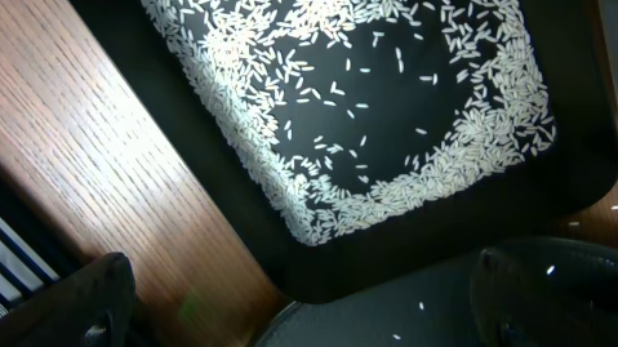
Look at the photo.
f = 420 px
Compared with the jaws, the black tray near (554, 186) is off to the right.
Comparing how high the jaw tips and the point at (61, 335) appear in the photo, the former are higher.
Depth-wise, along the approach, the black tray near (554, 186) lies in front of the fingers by 0.115 meters.
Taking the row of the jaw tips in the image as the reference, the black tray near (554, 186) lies above it.
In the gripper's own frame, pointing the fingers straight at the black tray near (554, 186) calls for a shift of 0.134 meters to the right and 0.055 meters down.
